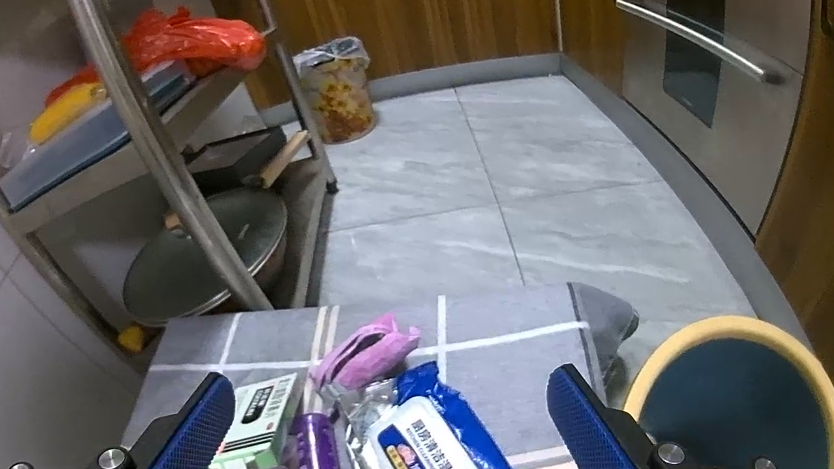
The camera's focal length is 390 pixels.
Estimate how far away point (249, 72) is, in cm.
54.9
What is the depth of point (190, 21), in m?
0.474
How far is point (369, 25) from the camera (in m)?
1.195
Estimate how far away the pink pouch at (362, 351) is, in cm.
33.8
